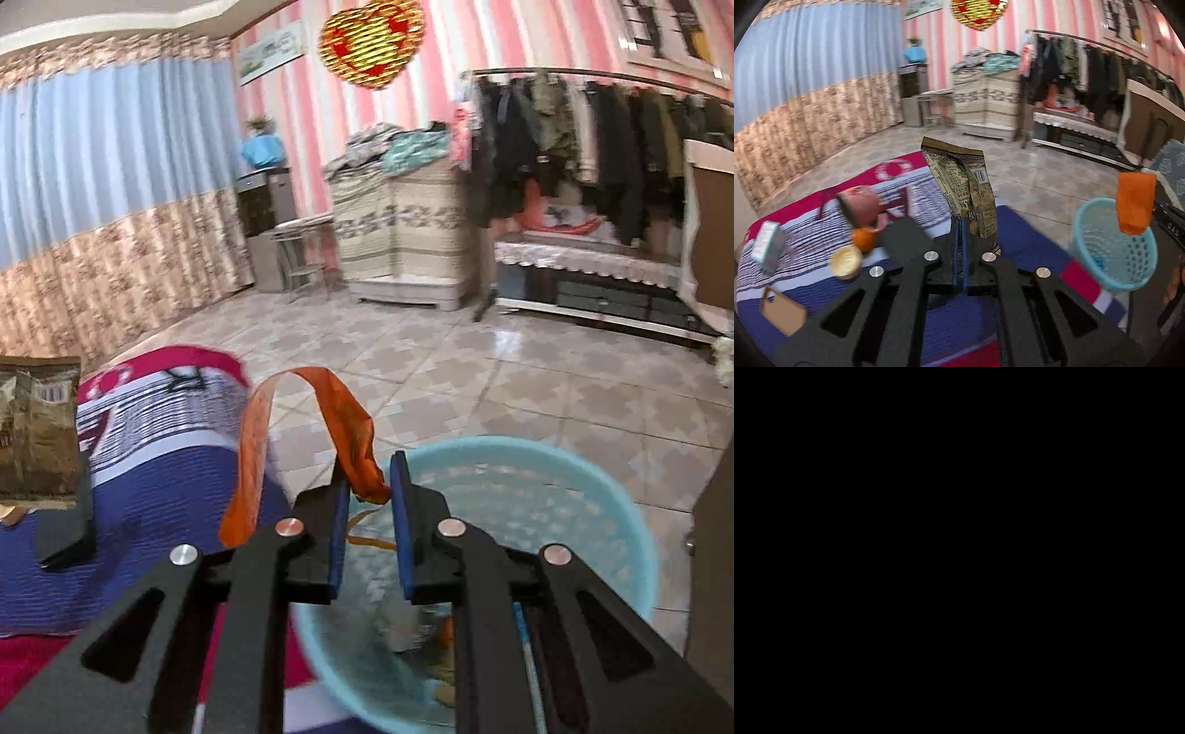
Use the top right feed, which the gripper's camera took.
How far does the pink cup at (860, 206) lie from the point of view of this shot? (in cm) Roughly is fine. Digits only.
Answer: 26
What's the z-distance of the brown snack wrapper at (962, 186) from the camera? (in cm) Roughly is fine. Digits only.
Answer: 13
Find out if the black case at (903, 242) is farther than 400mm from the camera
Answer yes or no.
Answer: No.
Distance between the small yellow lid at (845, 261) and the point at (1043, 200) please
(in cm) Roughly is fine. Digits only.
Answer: 116
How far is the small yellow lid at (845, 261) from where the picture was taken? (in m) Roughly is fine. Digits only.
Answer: 0.22
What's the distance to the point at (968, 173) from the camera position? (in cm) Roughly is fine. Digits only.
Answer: 13
